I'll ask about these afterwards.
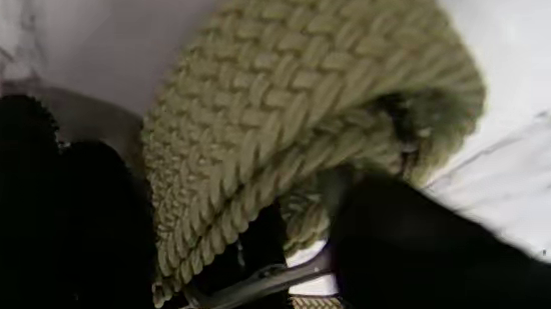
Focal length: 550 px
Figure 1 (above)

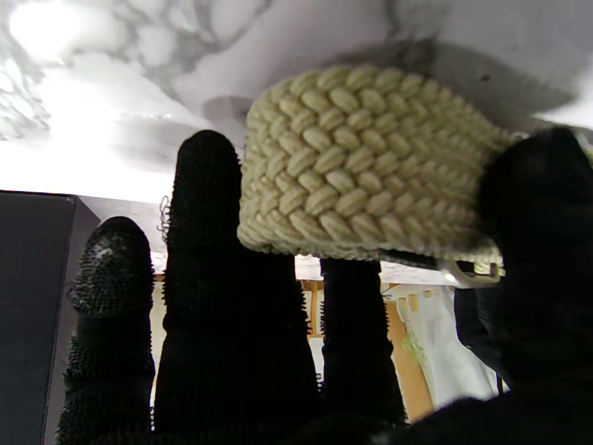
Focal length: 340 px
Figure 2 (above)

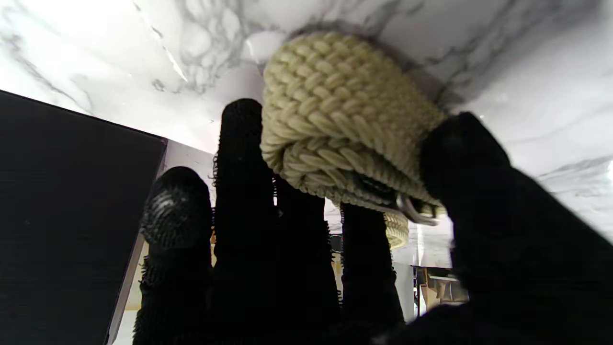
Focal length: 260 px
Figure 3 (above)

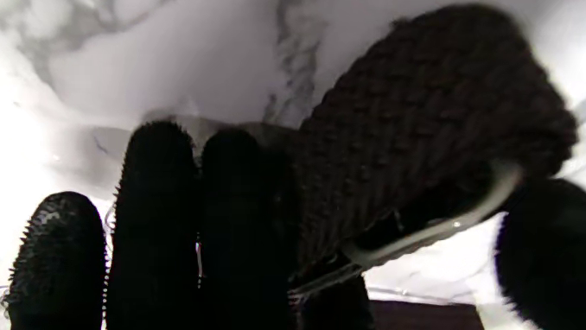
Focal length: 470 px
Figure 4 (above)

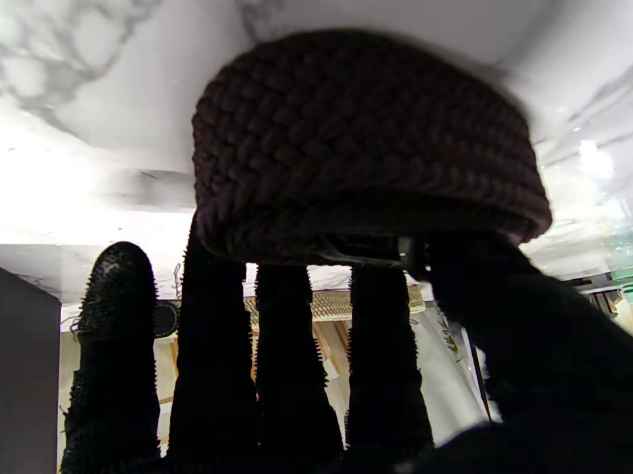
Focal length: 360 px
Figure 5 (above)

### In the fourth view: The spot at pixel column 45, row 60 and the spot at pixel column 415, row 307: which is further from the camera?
The spot at pixel column 415, row 307.

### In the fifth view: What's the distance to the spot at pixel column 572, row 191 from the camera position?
195 millimetres.

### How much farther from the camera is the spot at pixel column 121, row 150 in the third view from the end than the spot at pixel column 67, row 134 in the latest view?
65 millimetres.

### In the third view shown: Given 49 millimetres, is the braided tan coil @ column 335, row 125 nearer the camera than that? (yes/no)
No.

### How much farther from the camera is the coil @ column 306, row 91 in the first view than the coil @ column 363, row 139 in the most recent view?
34 millimetres.

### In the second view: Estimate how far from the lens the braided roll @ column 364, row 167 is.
62 millimetres.

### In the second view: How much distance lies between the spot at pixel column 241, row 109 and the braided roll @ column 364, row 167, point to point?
42 millimetres.

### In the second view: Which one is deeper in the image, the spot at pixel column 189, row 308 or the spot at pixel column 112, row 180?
The spot at pixel column 112, row 180.

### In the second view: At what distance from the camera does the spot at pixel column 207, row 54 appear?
69 millimetres.

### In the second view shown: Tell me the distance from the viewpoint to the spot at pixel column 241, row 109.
88 millimetres.

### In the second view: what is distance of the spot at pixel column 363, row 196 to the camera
62 millimetres.

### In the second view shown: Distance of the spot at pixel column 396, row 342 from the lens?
1046 millimetres.

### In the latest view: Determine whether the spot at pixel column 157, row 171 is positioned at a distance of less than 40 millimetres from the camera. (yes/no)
No.

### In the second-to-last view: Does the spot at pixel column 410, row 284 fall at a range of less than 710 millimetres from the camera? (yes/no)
Yes.

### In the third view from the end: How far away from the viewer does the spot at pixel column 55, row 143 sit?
134 millimetres.

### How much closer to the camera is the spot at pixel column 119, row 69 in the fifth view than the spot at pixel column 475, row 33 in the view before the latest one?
31 millimetres.

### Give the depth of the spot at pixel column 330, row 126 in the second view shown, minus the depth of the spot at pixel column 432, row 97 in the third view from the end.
-35 millimetres.

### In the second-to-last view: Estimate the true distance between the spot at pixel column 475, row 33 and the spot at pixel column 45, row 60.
87 millimetres.

